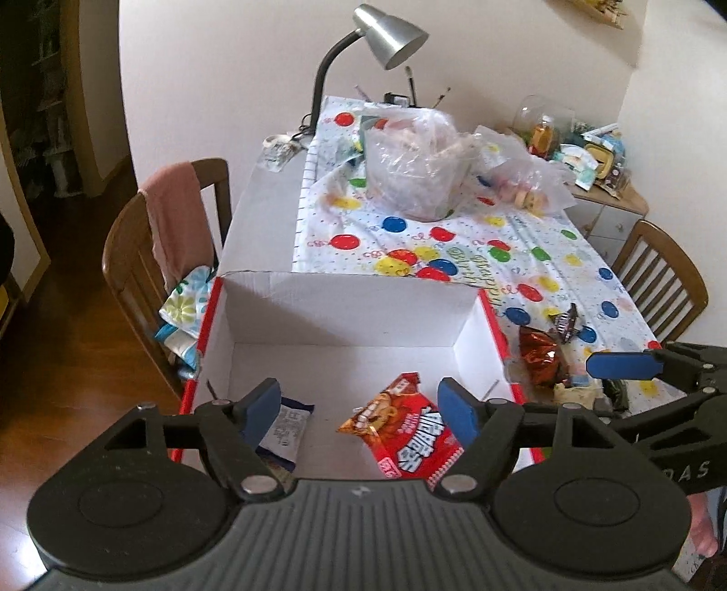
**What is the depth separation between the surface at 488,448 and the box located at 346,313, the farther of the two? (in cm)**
30.0 centimeters

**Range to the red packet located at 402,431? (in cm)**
29.1 centimeters

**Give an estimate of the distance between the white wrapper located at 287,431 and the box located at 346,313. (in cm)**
14.0 centimeters

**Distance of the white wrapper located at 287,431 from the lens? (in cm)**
30.6 centimeters

